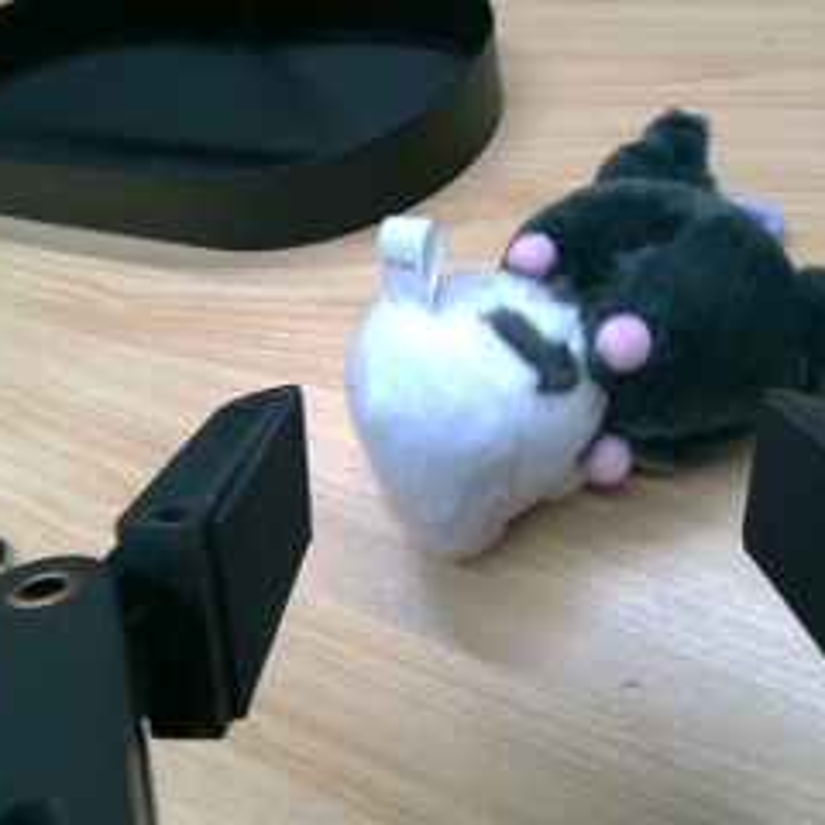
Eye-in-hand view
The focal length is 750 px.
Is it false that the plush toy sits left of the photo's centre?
yes
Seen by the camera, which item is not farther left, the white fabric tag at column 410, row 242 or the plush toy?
the plush toy
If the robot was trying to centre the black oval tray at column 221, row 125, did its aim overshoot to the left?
no
